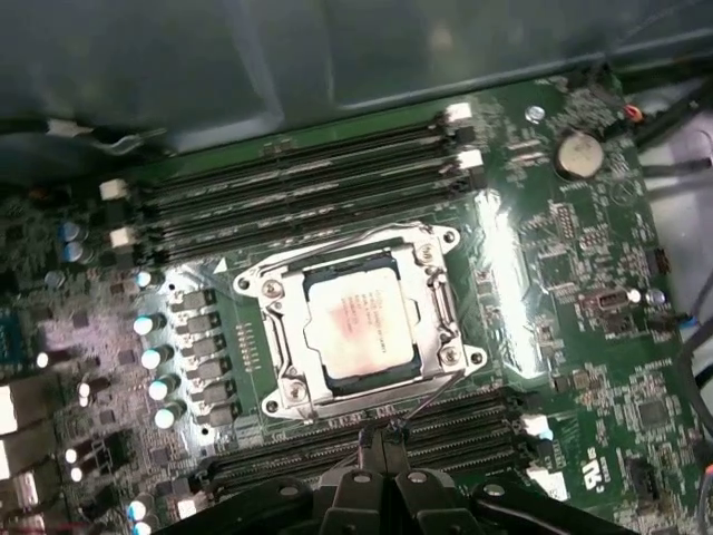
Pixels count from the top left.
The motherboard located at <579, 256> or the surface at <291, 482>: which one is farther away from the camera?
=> The motherboard located at <579, 256>
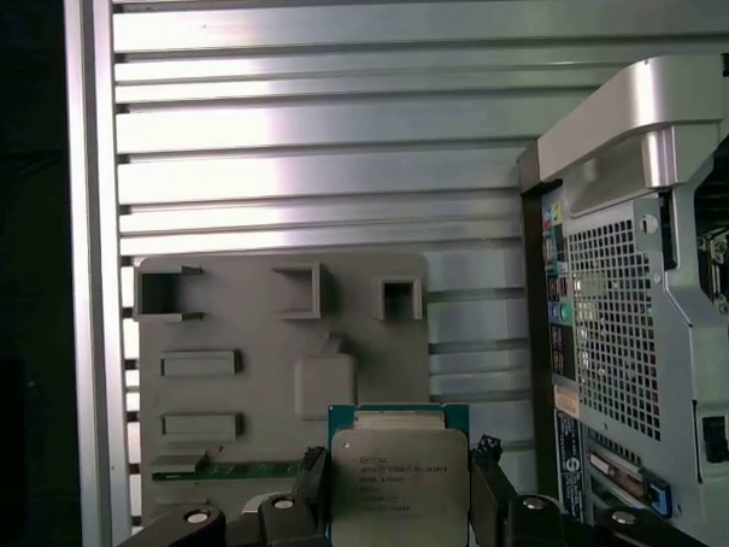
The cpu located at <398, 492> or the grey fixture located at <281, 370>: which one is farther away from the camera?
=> The grey fixture
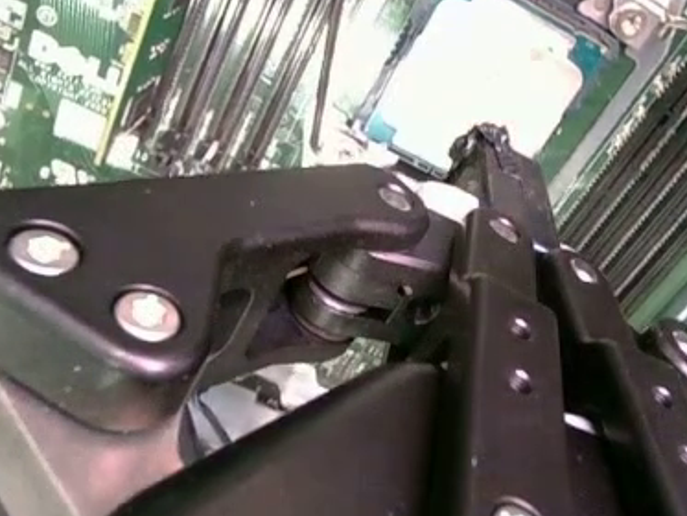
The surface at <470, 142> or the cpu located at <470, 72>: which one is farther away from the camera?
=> The cpu located at <470, 72>
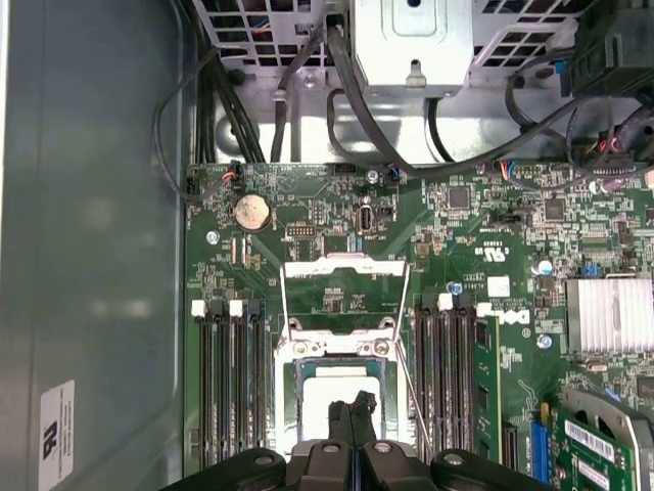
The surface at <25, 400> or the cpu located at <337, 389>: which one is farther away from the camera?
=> The cpu located at <337, 389>
